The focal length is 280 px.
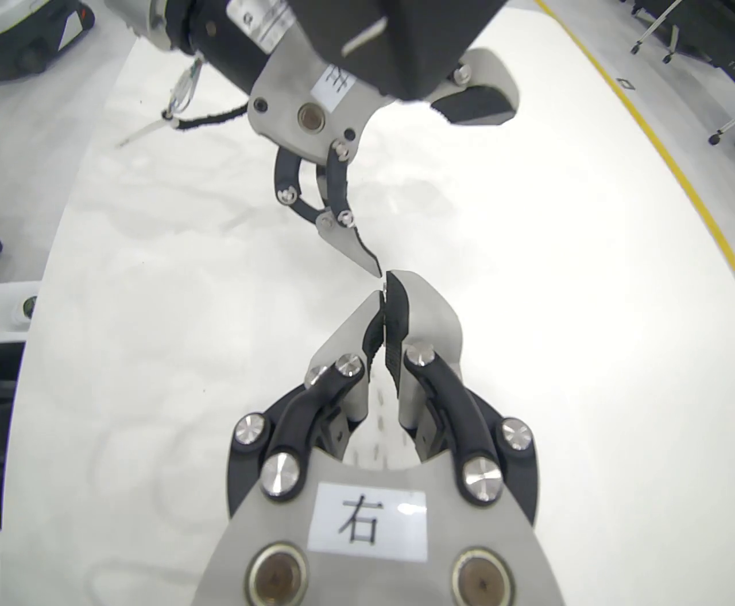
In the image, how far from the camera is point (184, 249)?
0.205m

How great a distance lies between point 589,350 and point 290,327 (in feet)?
0.682

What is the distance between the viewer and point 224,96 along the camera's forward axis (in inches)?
11.28

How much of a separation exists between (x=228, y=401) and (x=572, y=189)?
32.9 cm

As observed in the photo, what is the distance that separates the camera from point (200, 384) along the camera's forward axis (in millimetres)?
166

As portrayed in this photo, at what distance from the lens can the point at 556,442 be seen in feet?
0.530

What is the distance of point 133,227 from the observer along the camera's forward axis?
0.213m

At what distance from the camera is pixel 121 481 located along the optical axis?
0.468 feet

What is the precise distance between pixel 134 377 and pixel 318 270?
142 mm

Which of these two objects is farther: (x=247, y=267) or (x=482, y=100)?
(x=247, y=267)

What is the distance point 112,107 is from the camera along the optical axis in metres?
0.281

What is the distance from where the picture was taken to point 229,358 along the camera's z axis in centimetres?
17.4

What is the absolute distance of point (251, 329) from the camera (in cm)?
18.2

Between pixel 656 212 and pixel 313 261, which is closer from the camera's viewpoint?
pixel 313 261

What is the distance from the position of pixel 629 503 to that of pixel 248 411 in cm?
23.8

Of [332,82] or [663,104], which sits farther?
[663,104]

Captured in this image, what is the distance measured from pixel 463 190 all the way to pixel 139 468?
12.09 inches

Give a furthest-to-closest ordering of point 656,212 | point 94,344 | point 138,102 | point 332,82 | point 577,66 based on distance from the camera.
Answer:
point 577,66 > point 138,102 > point 656,212 > point 94,344 > point 332,82

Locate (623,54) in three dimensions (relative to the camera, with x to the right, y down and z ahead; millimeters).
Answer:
(2039, -1923, 2020)

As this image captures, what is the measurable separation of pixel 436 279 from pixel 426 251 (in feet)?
0.079

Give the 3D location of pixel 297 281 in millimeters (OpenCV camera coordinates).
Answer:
(-55, -5, 197)

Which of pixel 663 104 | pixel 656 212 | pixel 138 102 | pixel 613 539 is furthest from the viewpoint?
pixel 663 104

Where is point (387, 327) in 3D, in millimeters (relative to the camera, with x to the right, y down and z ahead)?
(6, 16, 110)
